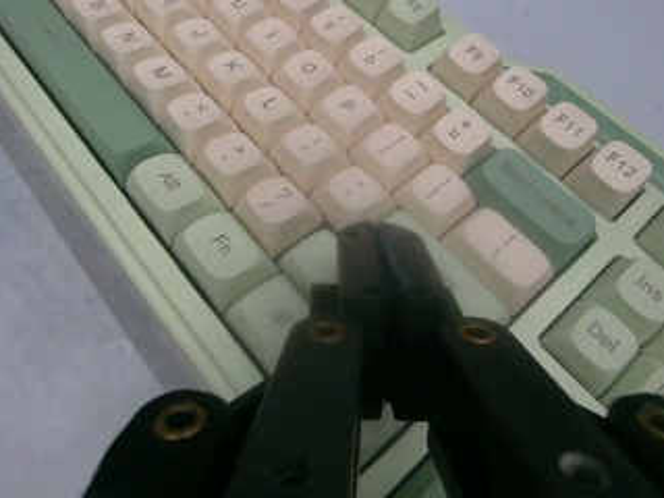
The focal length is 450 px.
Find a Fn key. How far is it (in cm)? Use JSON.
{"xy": [220, 252], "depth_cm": 10.9}
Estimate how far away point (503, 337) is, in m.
0.07
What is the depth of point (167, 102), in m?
0.13
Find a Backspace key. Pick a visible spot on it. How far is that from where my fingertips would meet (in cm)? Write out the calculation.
Where the fingertips would meet: pixel (373, 275), depth ~ 11.2 cm
Backspace key: pixel (532, 202), depth ~ 12.3 cm
Forward = object depth - fingertip depth = 12.3 - 11.2 = 1.1 cm
Right of the fingertips ~ 4.4 cm
Down from the fingertips ~ -1.9 cm
Straight-line distance = sqrt(forward**2 + right**2 + down**2) = sqrt(1.1**2 + 4.4**2 + (-1.9)**2) = 4.9 cm
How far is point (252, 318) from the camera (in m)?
0.10
